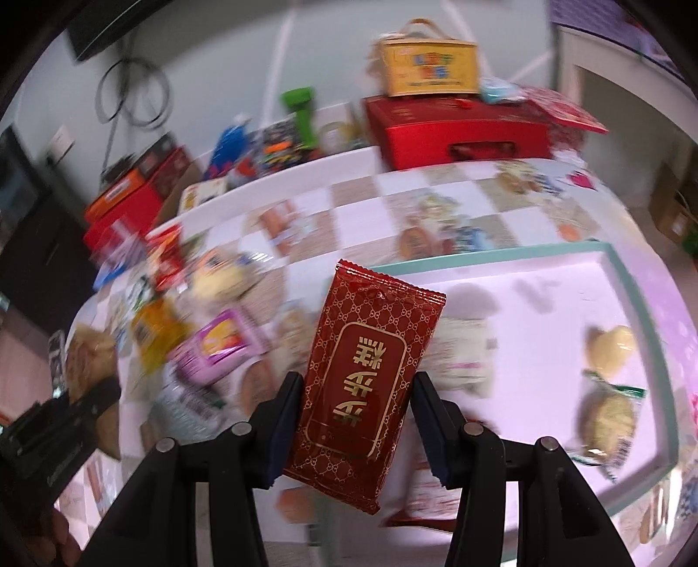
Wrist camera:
The depth of the dark red packet at (369, 375) is 0.12 metres.
The depth of the spot at (449, 504) is 0.12 metres.
In camera coordinates, the spot at (429, 93) has a depth of 0.42 metres.
Of the spot at (270, 461) and the spot at (189, 410), nearest the camera position is the spot at (270, 461).
By my estimate, the spot at (265, 298) is 0.27 metres from the camera.
